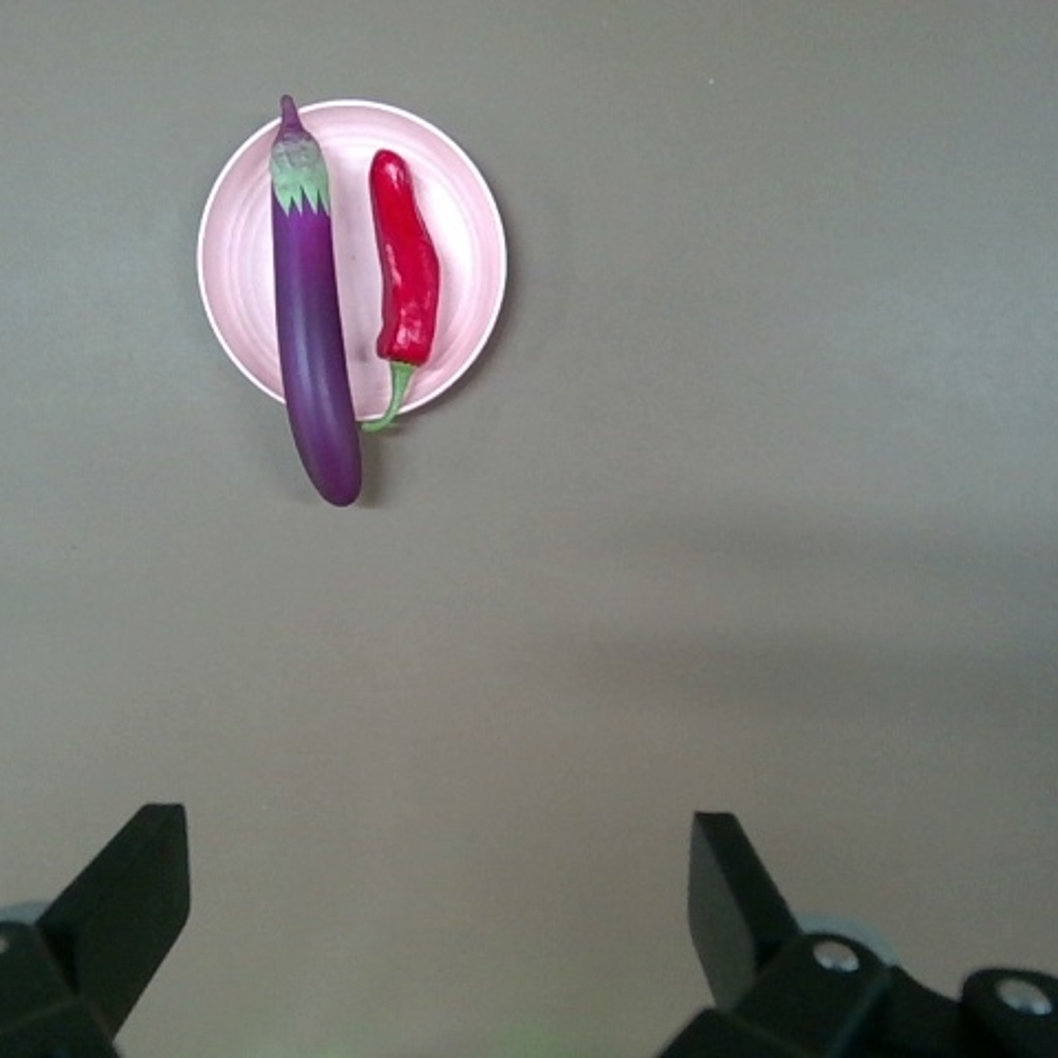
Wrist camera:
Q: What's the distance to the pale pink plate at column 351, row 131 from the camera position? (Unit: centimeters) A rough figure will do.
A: The depth is 54 cm.
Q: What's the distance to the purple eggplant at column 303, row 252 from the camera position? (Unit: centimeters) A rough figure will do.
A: The depth is 51 cm.
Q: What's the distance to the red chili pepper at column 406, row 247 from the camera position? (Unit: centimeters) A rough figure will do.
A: The depth is 53 cm.
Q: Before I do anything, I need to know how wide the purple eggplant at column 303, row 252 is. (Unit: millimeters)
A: About 37 mm across.
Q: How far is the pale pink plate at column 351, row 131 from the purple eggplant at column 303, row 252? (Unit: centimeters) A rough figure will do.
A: The distance is about 10 cm.
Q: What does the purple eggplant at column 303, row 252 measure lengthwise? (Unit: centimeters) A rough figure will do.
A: I'd say 25 cm.
